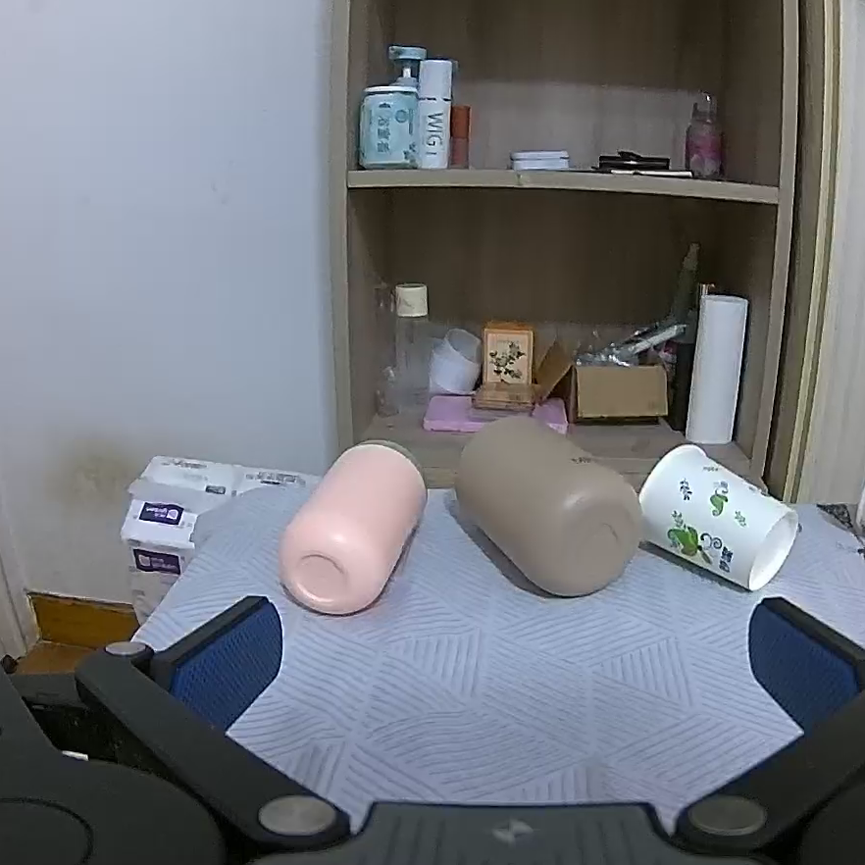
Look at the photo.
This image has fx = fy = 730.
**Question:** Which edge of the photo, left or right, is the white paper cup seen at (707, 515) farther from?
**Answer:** left

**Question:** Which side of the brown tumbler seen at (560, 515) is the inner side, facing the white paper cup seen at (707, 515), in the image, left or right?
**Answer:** right

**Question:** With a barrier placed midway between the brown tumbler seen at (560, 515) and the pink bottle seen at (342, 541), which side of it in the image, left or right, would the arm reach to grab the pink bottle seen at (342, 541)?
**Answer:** left

